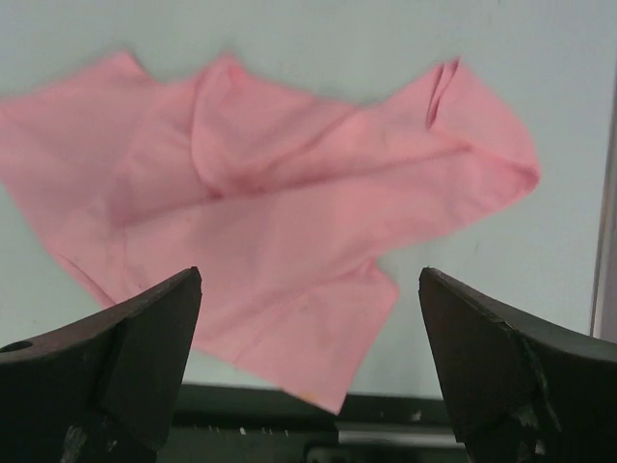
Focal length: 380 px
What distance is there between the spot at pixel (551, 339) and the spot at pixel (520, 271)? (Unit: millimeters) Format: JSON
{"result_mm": 409}
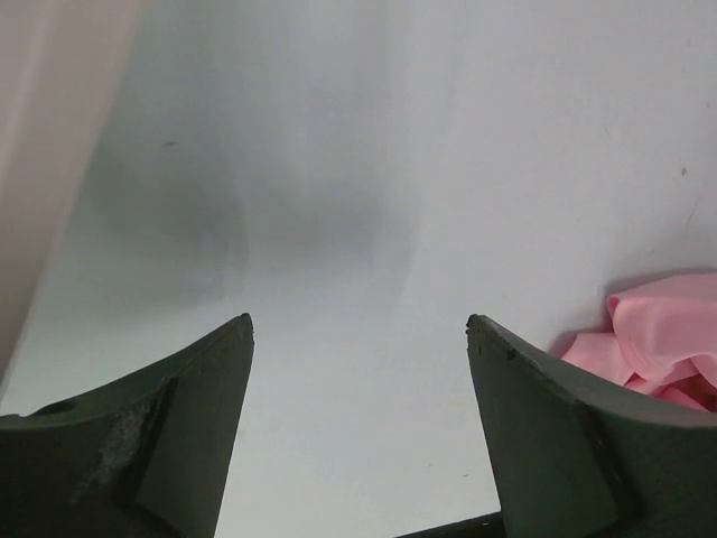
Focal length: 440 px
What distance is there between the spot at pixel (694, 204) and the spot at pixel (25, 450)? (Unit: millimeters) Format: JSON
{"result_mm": 312}
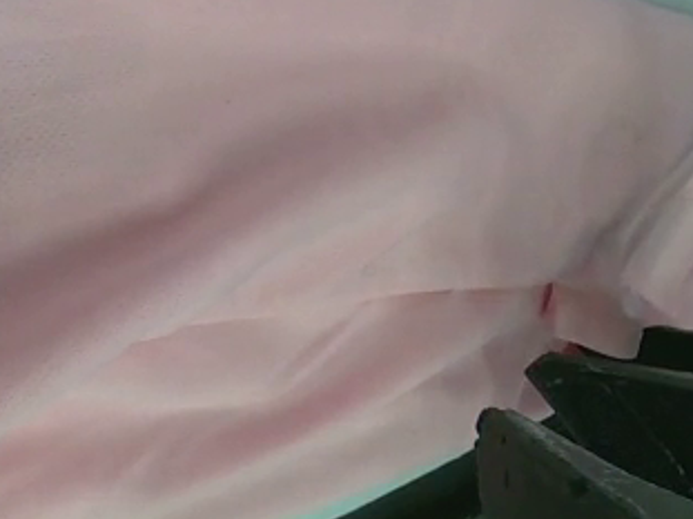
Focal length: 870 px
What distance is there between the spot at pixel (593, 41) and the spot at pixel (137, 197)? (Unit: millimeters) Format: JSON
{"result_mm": 214}
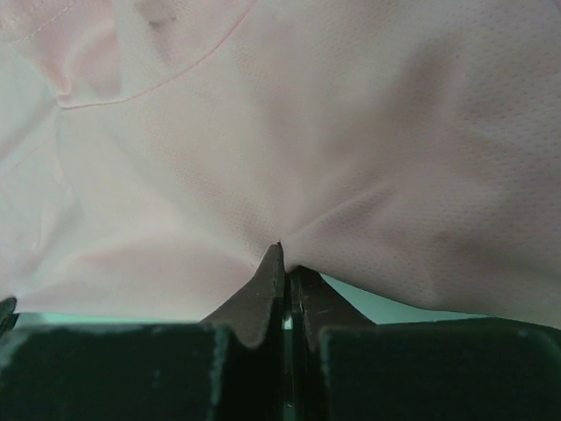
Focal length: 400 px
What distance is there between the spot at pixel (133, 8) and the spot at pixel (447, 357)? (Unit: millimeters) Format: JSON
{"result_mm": 170}
